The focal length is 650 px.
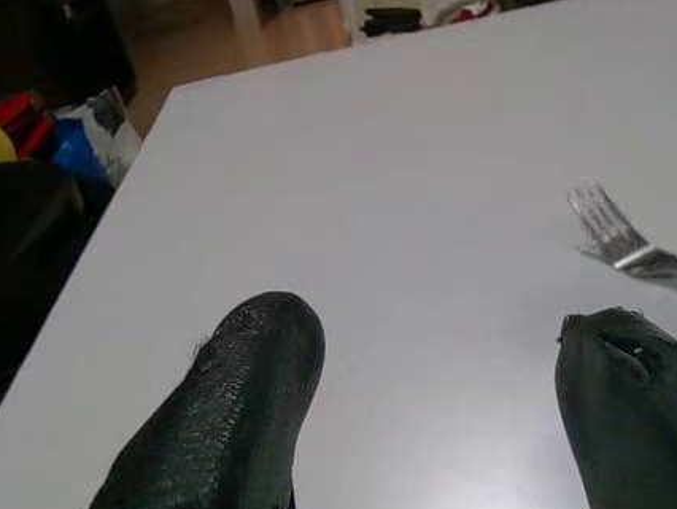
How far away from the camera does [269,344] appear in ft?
0.27

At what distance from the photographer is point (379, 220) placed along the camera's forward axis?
0.40 metres

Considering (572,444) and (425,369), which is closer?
(572,444)

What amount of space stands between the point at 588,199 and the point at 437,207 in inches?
3.45

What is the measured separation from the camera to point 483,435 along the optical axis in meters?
0.24

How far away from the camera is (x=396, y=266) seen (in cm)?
35.0

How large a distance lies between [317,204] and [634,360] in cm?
36.3

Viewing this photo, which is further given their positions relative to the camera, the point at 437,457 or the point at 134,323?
the point at 134,323

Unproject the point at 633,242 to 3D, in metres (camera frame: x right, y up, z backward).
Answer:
(0.149, 0.006, -0.317)

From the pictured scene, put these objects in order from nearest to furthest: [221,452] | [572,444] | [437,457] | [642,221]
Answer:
1. [221,452]
2. [572,444]
3. [437,457]
4. [642,221]

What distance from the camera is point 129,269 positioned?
0.42 meters

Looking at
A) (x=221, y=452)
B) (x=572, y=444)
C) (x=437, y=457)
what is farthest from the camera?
(x=437, y=457)

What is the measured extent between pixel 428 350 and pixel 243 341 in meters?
0.22

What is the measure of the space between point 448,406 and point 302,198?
221 mm

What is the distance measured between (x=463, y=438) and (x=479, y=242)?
0.13 metres

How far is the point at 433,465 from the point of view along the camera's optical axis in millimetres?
236

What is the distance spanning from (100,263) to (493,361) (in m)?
0.27

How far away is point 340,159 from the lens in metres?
0.48

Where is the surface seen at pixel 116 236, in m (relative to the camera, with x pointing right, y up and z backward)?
(-0.152, 0.012, -0.461)

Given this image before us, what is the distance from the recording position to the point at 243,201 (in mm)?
462

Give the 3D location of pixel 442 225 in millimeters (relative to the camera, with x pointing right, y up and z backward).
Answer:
(61, 17, -375)

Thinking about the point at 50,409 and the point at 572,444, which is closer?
the point at 572,444

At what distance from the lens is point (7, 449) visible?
301 mm
